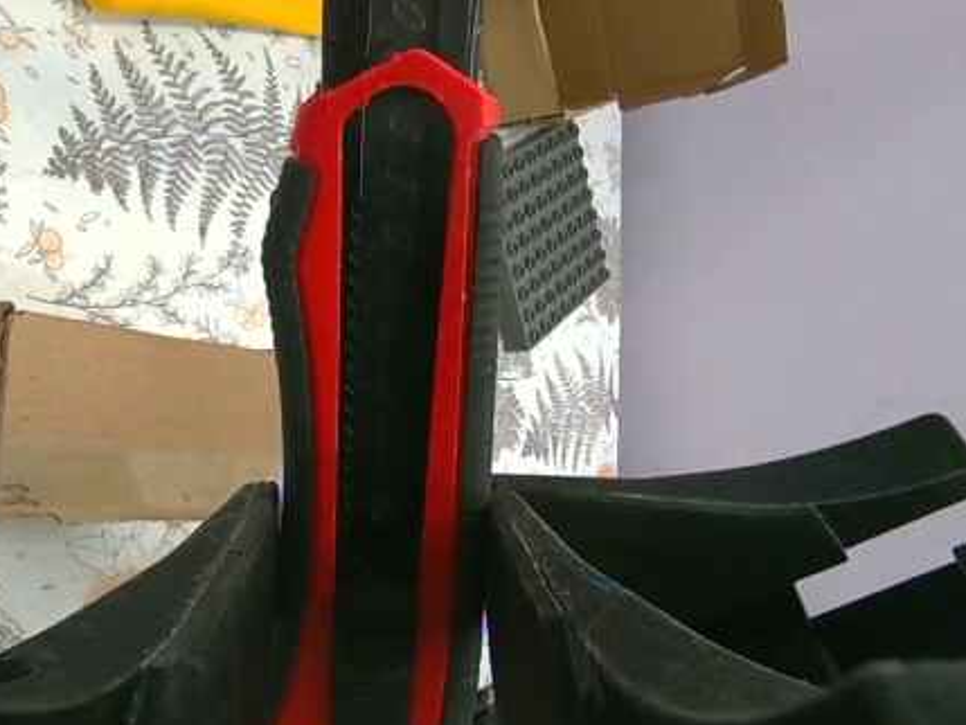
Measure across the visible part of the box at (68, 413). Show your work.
True size ≈ 5.8 cm
Edge pixels: (62, 520), (74, 320)
Size in the image = √((74 - 62)² + (520 - 320)²) = 200 px
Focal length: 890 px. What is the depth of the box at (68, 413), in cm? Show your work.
Depth = focal length × true size / size in the image = 890 × 5.8 / 200 = 25.8 cm
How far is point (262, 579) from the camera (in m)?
0.120
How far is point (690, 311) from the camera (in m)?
0.767
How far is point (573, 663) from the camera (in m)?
0.077
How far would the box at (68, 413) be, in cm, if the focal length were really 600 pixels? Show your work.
Depth = focal length × true size / size in the image = 600 × 5.8 / 200 = 17.4 cm
